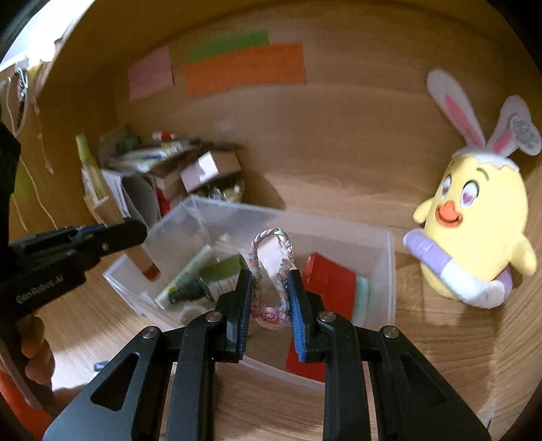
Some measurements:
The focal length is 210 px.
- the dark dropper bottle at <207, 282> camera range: 20.4cm
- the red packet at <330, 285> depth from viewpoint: 19.1cm
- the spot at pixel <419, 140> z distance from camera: 21.3cm
